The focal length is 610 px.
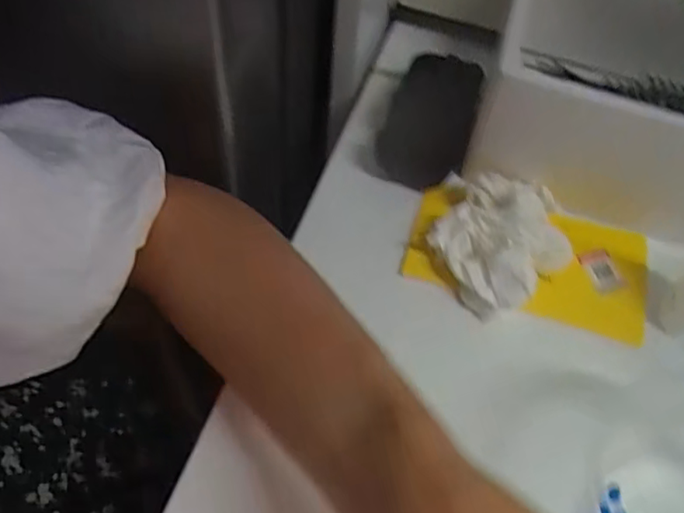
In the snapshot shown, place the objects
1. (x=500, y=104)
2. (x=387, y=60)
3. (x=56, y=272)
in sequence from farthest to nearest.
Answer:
(x=387, y=60) > (x=500, y=104) > (x=56, y=272)

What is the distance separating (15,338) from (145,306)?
20.8 centimetres

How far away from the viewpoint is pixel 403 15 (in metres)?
0.450

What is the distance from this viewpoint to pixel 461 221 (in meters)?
0.337

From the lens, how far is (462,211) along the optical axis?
1.115 ft

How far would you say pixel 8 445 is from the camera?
40.2 cm

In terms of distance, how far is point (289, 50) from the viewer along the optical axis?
0.328 meters

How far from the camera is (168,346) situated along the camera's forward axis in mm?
493

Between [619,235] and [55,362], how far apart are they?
0.314 m

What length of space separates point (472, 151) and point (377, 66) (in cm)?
13.0

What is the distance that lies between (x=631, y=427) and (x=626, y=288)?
0.279ft

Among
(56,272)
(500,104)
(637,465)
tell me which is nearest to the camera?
(56,272)

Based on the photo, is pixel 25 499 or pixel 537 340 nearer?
pixel 537 340

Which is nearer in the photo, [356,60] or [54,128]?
[54,128]

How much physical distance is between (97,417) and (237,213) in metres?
0.299

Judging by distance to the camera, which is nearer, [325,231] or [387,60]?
[325,231]

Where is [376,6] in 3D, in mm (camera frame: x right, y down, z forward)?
(23, -167, 408)

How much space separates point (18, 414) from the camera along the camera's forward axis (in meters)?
0.430

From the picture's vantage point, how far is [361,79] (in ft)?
1.441

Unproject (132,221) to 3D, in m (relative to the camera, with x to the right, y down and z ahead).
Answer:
(-0.095, -0.016, 0.278)

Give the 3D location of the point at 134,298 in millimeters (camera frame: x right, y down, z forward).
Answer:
(-155, 31, 456)

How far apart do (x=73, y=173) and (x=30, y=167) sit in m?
0.018

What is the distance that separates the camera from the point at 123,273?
0.892ft
